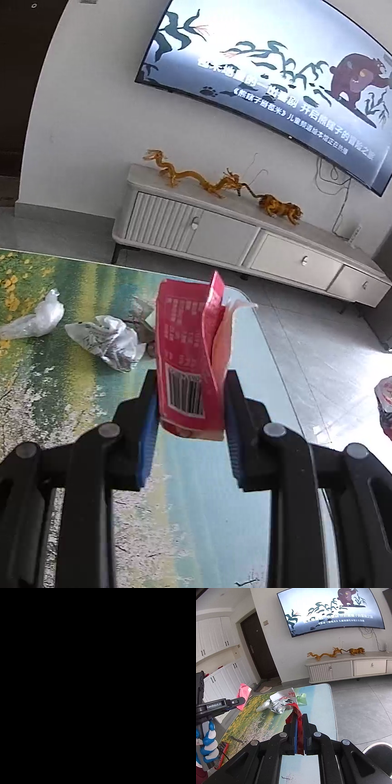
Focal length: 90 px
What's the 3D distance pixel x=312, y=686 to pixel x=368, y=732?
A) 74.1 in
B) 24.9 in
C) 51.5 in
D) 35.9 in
B)
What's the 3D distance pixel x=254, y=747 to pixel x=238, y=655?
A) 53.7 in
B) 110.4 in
B)
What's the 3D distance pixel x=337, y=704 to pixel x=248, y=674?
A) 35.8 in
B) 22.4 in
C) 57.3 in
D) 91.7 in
D)
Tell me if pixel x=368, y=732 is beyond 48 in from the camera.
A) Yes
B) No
B)
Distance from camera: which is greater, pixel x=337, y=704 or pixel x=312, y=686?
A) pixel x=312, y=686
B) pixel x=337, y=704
B)
